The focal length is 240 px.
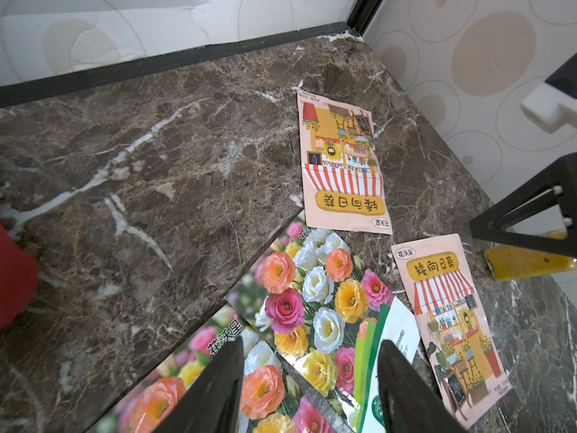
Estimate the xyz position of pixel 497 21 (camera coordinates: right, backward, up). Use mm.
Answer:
(303, -326, 265)

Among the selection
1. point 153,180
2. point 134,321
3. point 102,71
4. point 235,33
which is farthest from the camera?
point 235,33

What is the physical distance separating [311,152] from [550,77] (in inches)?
8.37

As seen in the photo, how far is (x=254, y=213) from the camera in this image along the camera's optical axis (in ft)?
0.754

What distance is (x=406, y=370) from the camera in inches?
2.87

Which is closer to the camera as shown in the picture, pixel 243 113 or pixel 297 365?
pixel 297 365

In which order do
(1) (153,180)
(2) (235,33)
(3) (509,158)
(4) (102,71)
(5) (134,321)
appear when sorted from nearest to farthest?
(5) (134,321) → (1) (153,180) → (4) (102,71) → (2) (235,33) → (3) (509,158)

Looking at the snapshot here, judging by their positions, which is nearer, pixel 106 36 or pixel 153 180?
pixel 153 180

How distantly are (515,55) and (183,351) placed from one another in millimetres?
532

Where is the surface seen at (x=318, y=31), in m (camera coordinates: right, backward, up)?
(0.050, -0.384, 0.278)

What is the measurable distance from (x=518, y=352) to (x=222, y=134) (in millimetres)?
427

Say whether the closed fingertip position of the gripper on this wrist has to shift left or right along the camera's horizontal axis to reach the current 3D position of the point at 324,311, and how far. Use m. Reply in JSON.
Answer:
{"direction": "right", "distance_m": 0.025}

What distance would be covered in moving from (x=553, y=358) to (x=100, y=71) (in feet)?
2.032

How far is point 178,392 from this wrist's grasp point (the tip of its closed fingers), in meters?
0.122

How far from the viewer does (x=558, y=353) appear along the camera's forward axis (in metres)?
0.306

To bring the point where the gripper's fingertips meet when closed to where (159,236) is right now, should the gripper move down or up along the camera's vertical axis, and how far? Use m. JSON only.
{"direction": "up", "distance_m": 0.036}

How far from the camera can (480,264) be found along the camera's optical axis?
31.2 cm

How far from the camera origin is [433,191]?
33.1 cm

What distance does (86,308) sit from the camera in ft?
0.555

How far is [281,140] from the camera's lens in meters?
0.271

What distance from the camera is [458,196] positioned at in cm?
34.8

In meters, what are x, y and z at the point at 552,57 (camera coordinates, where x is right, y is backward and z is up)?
(0.363, -0.303, 0.205)

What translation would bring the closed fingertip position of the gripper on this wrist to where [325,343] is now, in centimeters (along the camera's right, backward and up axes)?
(2.5, -11.0, -5.1)

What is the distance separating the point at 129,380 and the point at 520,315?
44.2 centimetres

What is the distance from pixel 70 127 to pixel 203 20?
190mm

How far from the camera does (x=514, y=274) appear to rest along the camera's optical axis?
28.7cm
